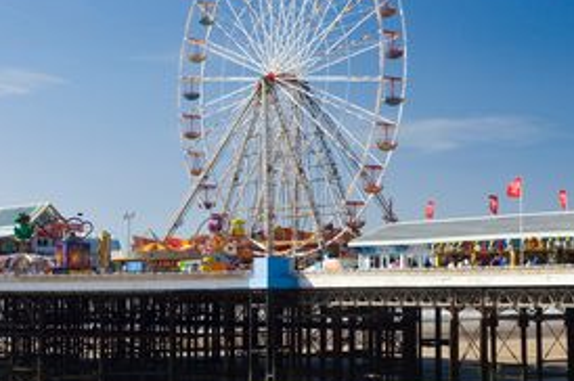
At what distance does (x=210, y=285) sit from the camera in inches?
2293

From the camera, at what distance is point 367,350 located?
63.7 metres

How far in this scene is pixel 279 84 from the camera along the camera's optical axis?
66072 millimetres

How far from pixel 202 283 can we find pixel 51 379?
11714 mm

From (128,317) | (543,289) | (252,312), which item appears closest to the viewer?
(543,289)

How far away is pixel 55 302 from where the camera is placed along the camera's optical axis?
2847 inches

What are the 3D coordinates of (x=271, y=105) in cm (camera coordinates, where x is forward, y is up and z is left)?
(6640, 484, 87)

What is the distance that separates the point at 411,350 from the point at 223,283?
1130cm

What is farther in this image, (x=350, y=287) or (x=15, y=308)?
(x=15, y=308)

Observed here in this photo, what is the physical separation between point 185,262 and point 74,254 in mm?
6986

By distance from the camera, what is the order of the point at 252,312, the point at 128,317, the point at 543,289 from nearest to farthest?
the point at 543,289 < the point at 252,312 < the point at 128,317

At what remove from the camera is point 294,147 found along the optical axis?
65609mm

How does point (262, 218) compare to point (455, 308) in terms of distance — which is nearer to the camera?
point (455, 308)

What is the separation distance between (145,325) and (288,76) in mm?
15942

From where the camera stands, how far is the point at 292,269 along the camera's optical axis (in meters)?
59.2

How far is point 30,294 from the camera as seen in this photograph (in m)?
63.8

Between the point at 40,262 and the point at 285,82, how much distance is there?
17.4m

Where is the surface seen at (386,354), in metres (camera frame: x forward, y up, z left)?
(65.18, -9.27, -5.61)

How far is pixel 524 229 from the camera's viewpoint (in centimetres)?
6269

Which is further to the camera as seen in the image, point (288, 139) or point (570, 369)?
point (288, 139)

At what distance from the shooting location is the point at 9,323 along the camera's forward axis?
6898cm

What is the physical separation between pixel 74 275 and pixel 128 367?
23.8 ft

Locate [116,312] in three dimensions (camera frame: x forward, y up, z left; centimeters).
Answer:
(6838, -704, 973)
